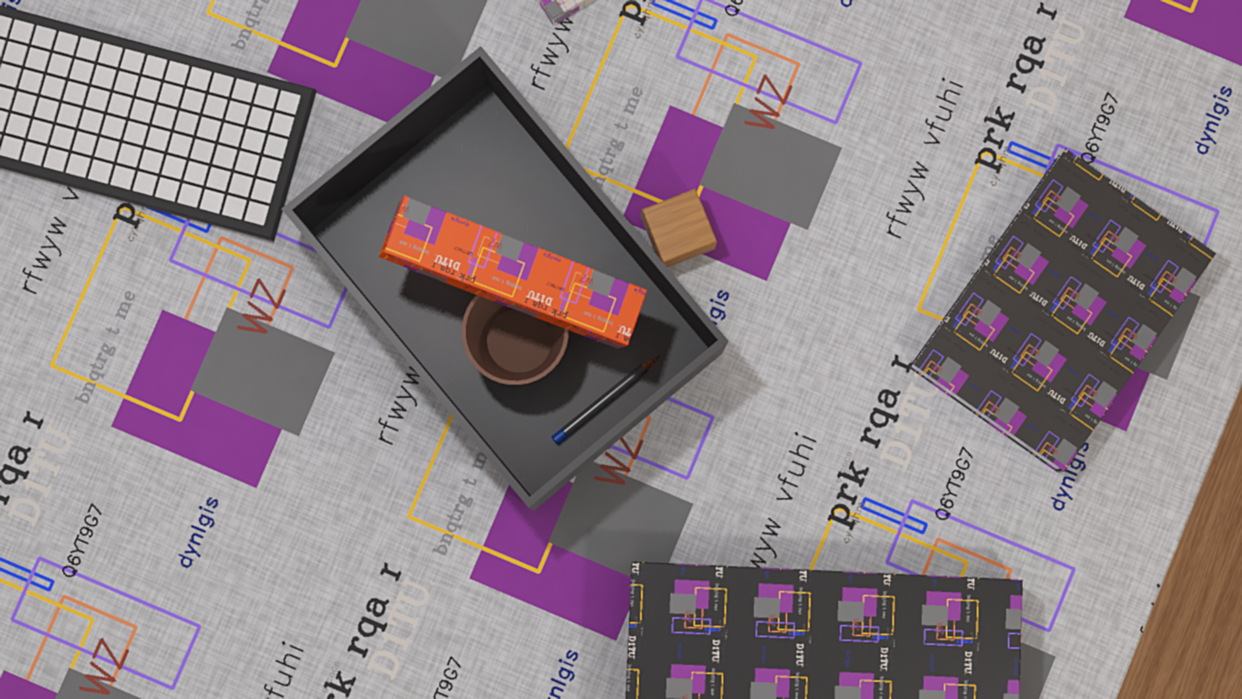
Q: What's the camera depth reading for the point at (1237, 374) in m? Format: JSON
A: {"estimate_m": 1.92}
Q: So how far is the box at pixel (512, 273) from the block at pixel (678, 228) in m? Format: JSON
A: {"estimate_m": 0.16}
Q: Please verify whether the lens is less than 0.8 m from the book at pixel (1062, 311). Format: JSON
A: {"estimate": false}
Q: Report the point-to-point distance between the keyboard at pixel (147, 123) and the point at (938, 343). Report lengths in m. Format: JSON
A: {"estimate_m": 0.67}
